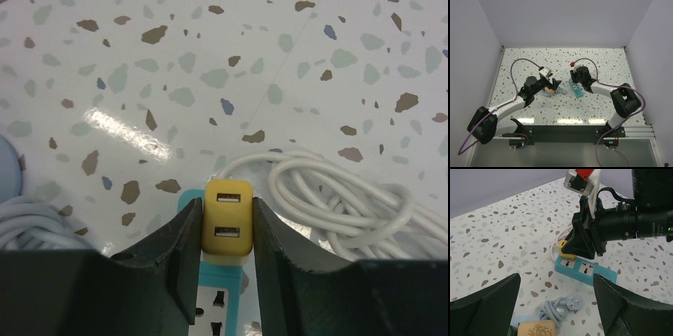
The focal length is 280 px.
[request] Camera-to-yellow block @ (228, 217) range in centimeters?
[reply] around 13.1 cm
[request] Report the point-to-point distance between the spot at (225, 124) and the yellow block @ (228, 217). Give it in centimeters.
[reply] around 11.7 cm
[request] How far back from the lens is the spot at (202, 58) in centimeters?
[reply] around 23.8 cm
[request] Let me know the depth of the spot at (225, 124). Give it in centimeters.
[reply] around 23.0 cm
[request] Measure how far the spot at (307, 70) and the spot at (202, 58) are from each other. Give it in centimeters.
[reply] around 9.2 cm
